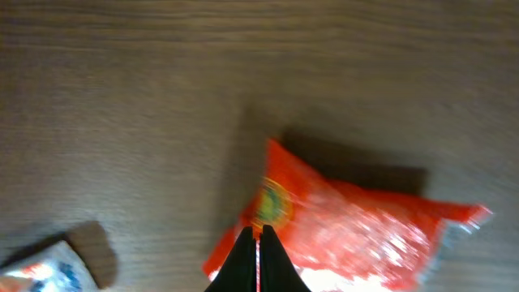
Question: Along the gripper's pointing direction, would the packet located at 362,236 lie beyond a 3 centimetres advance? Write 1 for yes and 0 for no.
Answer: 1

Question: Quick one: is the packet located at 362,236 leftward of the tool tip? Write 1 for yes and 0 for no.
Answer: 0

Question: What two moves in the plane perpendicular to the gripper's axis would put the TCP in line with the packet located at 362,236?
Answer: right by 6.4 centimetres and down by 4.8 centimetres

